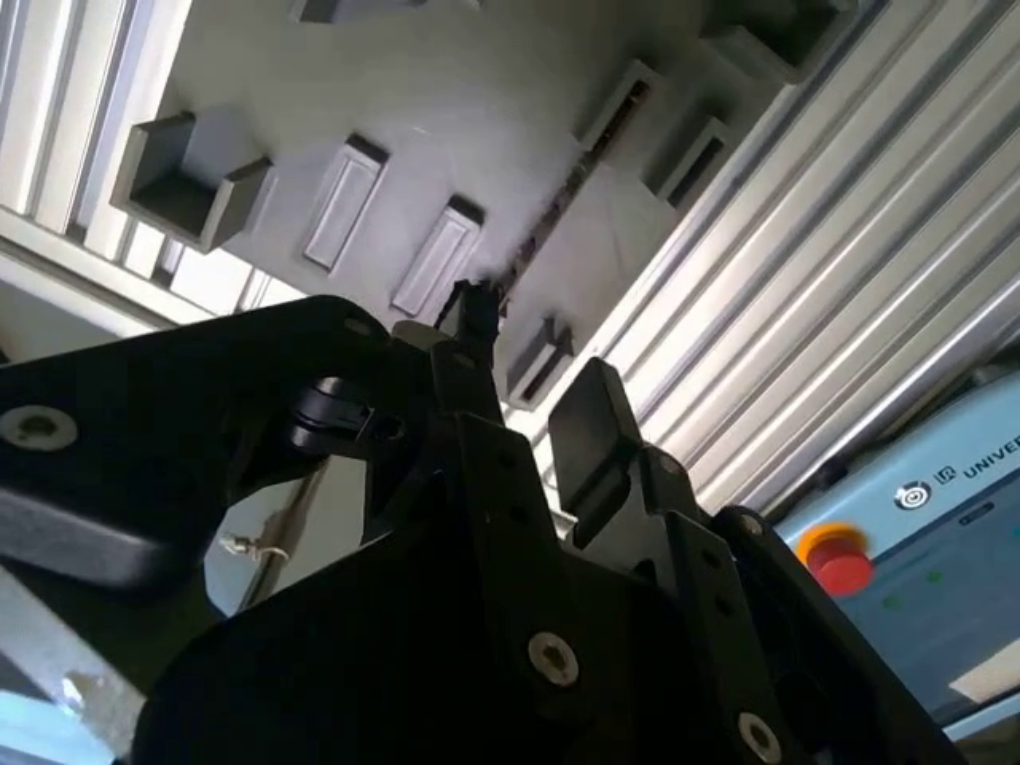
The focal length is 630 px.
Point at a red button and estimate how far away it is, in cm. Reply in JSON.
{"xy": [837, 561], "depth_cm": 31.0}
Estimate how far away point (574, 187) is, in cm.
26.3
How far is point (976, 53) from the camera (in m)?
0.244
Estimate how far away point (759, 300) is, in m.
0.297
